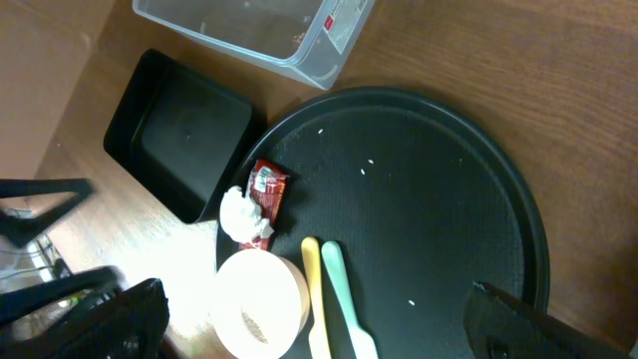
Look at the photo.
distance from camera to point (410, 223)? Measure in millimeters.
About 338 mm.
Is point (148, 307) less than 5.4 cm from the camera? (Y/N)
N
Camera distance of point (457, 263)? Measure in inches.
The depth is 12.3 in.
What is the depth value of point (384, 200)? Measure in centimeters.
Somewhere near 35.4 cm.
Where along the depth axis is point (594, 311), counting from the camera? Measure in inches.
Approximately 10.4 in.
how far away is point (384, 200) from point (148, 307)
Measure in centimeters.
Approximately 29.4 cm.
